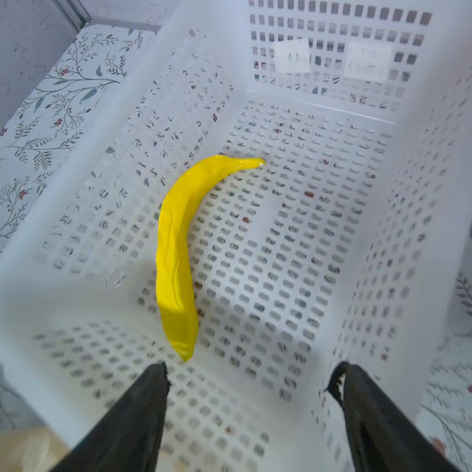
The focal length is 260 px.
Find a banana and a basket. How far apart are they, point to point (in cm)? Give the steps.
Banana: at (174, 290), depth ≈ 23.2 cm
Basket: at (326, 236), depth ≈ 25.3 cm
Gap in the image plane ≈ 14.6 cm
Depth gap = 25.3 - 23.2 = 2.1 cm
Total distance = sqrt(gap in the image plane^2 + depth gap^2) = sqrt(14.6^2 + 2.1^2) = 14.8 cm
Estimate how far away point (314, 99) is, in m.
0.30
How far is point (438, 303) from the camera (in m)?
0.12
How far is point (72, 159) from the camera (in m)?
0.21
